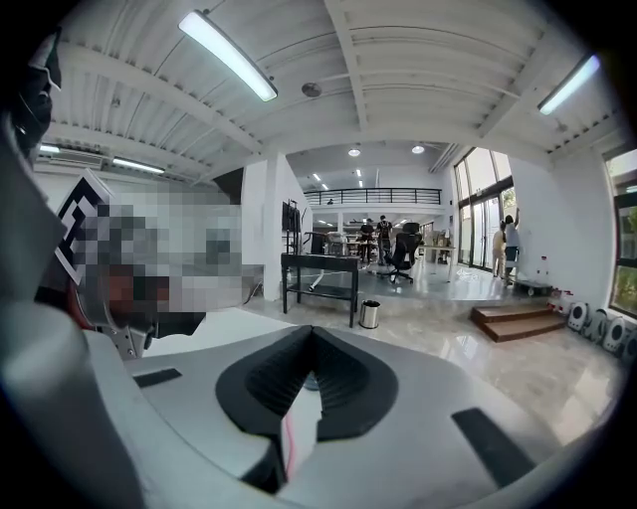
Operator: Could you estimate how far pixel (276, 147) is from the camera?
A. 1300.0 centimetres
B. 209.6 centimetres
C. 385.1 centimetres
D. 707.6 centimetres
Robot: B.
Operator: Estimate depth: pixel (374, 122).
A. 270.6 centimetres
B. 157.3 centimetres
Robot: B.
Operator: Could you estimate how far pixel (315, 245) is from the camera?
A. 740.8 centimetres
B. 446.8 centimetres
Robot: B.
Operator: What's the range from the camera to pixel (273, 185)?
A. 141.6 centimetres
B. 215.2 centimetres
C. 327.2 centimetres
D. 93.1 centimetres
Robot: B.
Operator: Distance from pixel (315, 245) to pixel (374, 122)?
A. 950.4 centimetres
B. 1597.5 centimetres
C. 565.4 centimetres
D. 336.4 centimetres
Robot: D.
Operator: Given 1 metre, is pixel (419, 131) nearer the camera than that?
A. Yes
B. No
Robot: B.
